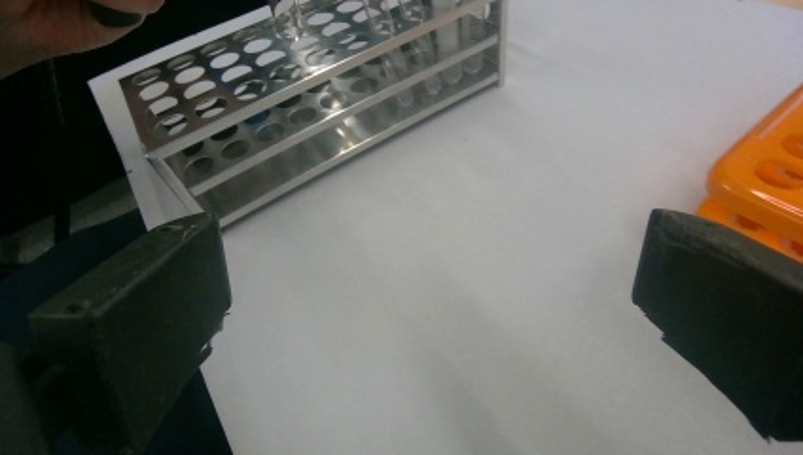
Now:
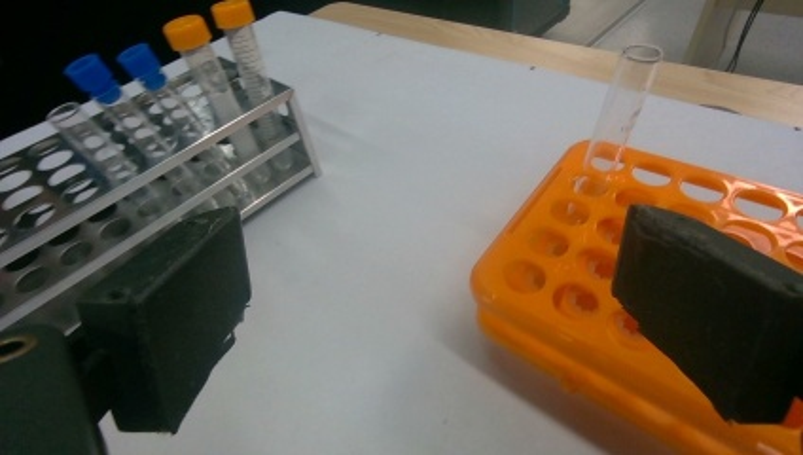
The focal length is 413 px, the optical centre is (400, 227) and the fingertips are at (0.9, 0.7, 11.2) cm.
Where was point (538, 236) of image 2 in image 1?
[793, 142]
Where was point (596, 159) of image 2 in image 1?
out of view
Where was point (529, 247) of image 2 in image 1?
[784, 151]
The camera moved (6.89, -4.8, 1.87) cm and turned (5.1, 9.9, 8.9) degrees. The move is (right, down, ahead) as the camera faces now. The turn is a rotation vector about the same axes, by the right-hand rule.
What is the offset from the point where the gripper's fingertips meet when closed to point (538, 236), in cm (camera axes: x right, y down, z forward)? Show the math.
Same point in image 1: (793, 142)
Lens distortion: small
With the camera's turn undone = (793, 142) rotated by (-5.1, -9.9, -8.9) degrees = (658, 142)
Parallax in x = 658 − 538 = 120 px
Pixels from centre = 658 − 400 = 258 px
Depth = (focal length × move right − pixels from centre × move ahead) ÷ parallax = (413 × 6.89 − 258 × 1.87) ÷ 120 = (2845.57 − 482.46) ÷ 120 = 2363.11 ÷ 120 = 19.7 cm
Right of the camera = (x − centre x) × depth ÷ focal length = (538 − 400) × 19.7 ÷ 413 = 6.6 cm
Down from the camera = (y − centre y) × depth ÷ focal length = (236 − 227) × 19.7 ÷ 413 = 0.4 cm
Offset = (right, down, depth) − fingertips = (6.6, 0.4, 19.7) − (0.9, 0.7, 11.2) = (5.7, -0.3, 8.5) cm
Between the fingers? no
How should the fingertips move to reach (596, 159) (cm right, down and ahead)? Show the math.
Same point in image 1: out of view, so can't triangulate
Estimated depth ≈ 20.3 cm
Right of the camera = (x − centre x) × depth ÷ focal length = (596 − 400) × 20.3 ÷ 413 = 9.6 cm
Down from the camera = (y − centre y) × depth ÷ focal length = (159 − 227) × 20.3 ÷ 413 = -3.3 cm
Offset = (right, down, depth) − fingertips = (9.6, -3.3, 20.3) − (0.9, 0.7, 11.2) = (8.7, -4.0, 9.1) cm
Between the fingers? no
